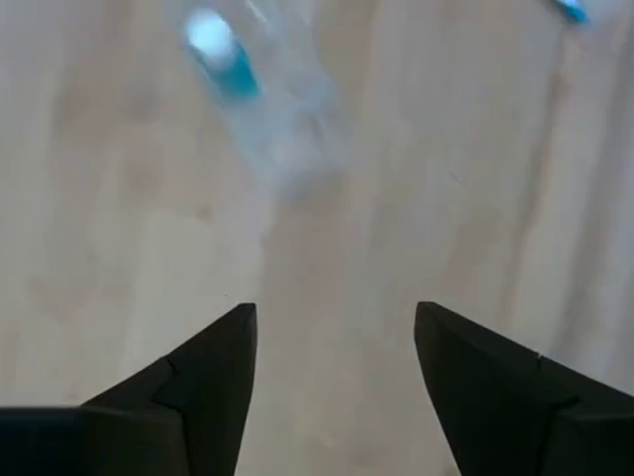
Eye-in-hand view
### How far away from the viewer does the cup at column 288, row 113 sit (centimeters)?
32.5

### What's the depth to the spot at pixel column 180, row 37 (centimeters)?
31.9

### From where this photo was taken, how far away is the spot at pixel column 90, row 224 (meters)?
0.318

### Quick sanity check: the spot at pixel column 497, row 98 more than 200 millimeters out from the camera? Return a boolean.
True

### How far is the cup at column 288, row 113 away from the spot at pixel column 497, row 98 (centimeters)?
15.9

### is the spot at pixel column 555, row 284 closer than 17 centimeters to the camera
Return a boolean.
False

